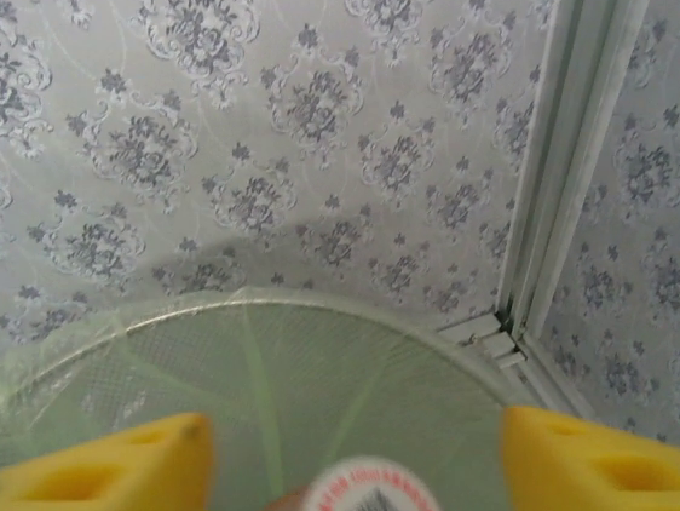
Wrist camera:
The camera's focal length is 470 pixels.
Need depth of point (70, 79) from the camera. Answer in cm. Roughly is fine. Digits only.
26
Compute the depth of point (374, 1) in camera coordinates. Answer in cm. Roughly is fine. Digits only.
29
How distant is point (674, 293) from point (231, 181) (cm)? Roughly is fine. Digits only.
34
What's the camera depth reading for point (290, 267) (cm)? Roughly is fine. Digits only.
41
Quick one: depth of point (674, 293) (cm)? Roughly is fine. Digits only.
35
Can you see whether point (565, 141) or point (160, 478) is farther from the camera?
point (565, 141)
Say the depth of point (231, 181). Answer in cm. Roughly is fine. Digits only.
34
